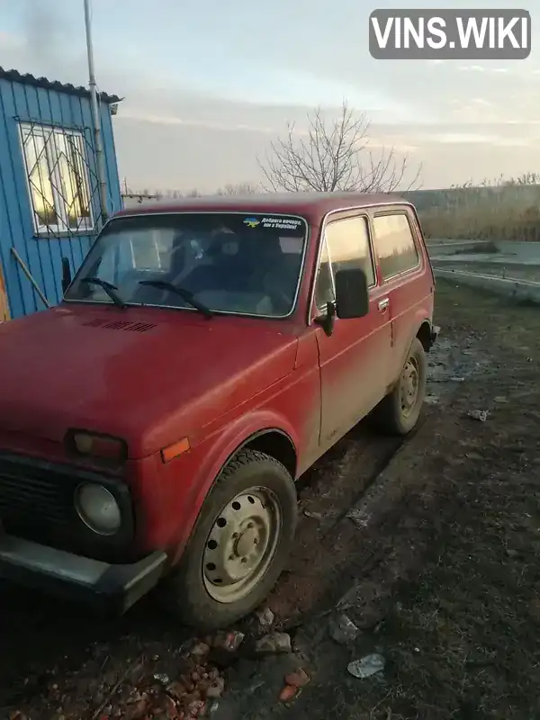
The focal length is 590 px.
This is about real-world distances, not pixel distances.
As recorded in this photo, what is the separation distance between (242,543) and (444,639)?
104 centimetres

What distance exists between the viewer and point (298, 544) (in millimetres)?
3654

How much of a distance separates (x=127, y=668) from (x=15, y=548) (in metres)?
0.75

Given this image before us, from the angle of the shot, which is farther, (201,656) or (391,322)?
(391,322)

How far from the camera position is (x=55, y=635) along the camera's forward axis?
2.84 m

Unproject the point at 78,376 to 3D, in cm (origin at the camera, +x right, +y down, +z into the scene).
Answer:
(-85, 7, 260)

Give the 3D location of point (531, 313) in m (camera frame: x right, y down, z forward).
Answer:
(4.55, -0.81, 10.23)

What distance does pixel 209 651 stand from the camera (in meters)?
2.78

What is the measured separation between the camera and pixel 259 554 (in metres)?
3.04

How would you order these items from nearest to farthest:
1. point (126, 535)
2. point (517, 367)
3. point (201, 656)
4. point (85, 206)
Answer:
point (126, 535), point (201, 656), point (517, 367), point (85, 206)

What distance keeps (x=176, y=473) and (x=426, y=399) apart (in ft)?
14.4

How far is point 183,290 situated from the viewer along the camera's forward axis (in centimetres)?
341

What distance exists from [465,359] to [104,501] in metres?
6.36

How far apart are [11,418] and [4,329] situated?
1198 mm

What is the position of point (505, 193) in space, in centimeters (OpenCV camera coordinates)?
(1051, -742, 2622)

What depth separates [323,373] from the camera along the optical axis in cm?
346

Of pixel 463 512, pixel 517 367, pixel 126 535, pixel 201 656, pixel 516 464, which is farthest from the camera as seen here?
pixel 517 367

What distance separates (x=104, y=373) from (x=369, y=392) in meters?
2.19

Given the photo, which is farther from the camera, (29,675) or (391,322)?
(391,322)

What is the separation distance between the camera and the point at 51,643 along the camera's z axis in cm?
279

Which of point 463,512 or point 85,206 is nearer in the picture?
point 463,512

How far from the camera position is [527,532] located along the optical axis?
365cm

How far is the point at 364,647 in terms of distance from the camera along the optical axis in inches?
108
